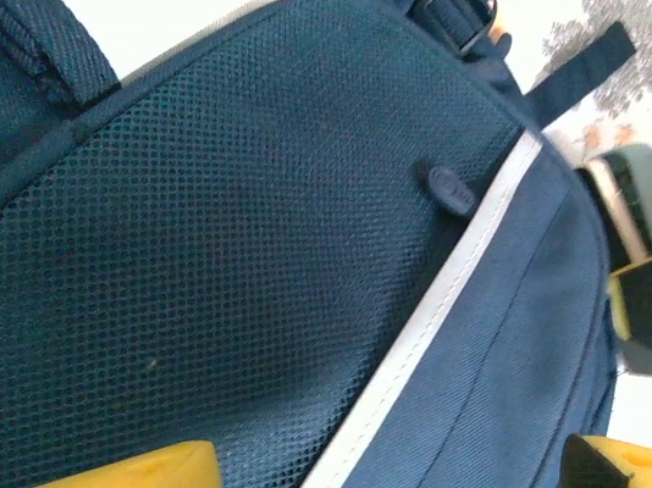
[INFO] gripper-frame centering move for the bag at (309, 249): 2 centimetres to the left, 2 centimetres up
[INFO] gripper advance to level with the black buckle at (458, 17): 19 centimetres
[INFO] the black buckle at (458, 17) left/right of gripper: right
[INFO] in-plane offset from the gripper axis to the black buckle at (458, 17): 3 centimetres to the right, 9 centimetres up
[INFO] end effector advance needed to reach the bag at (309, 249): 6 centimetres
